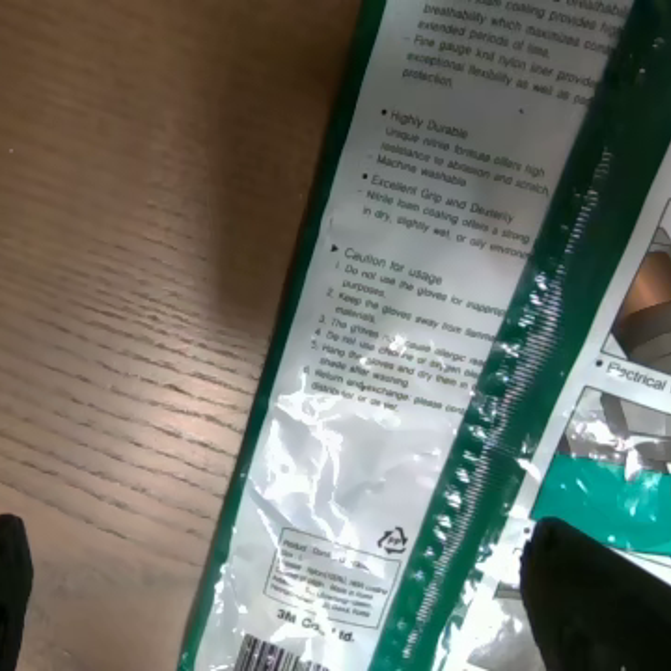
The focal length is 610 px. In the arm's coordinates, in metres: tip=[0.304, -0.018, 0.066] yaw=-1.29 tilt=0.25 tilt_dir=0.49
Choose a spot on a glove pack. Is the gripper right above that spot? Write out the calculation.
Glove pack: pixel (489, 373)
Spot straight below the gripper: (282, 406)
Offset right in the image ≈ 0.052 m
Offset up in the image ≈ 0.012 m
Image right, in the arm's axes = (cos(yaw), sin(yaw)) = (cos(-1.29), sin(-1.29)) = (0.277, -0.961)
Image up, in the arm's axes = (-sin(yaw), cos(yaw)) = (0.961, 0.277)
Move = offset right × image right + offset up × image up = 0.052 × (0.277, -0.961) + 0.012 × (0.961, 0.277) = (0.026, -0.047) m
Goal = tip + move = (0.304, -0.018) + (0.026, -0.047) = (0.330, -0.065) m
Distance to move = √(0.026² + (-0.047)²) = 0.054 m
Lined up (within 0.02 m)? 0.054 ≥ 0.02, so no
